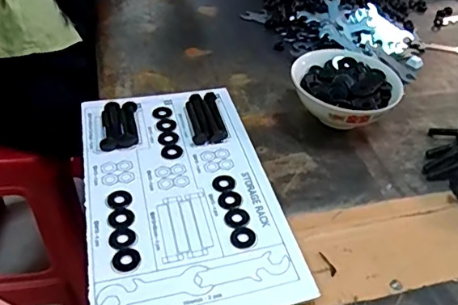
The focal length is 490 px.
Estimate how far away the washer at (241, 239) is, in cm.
47.1
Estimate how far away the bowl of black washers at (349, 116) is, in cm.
64.6
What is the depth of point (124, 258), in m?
0.440
